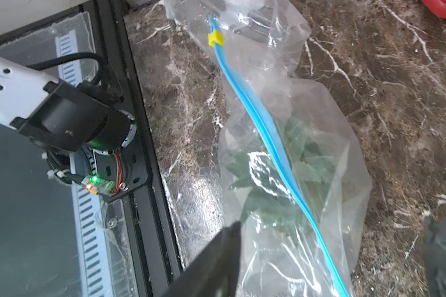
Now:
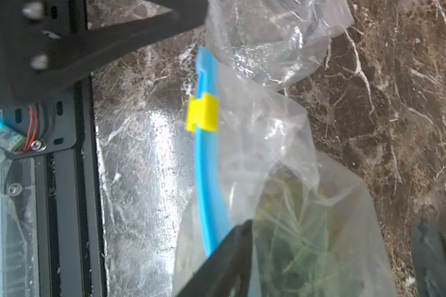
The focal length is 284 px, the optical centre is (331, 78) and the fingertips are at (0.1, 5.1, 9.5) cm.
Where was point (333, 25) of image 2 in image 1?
[291, 26]
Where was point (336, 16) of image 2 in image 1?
[293, 21]
